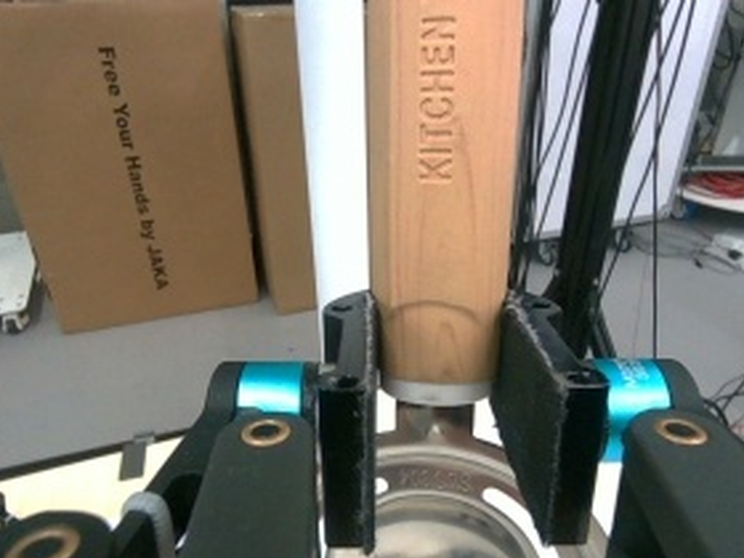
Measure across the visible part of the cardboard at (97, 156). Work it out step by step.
True size ≈ 62.3 cm
Opposite edges: (2, 169), (234, 138)
Size in the image = √((234 - 2)² + (169 - 138)²) = 234 px
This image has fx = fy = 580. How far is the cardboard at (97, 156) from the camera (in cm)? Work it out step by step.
Depth = focal length × true size / size in the image = 580 × 62.3 / 234 = 154.4 cm
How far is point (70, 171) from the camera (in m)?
1.602
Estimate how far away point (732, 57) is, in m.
2.403
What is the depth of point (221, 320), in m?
1.910
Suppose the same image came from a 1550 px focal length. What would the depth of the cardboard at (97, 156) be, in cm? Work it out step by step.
Depth = focal length × true size / size in the image = 1550 × 62.3 / 234 = 412.7 cm
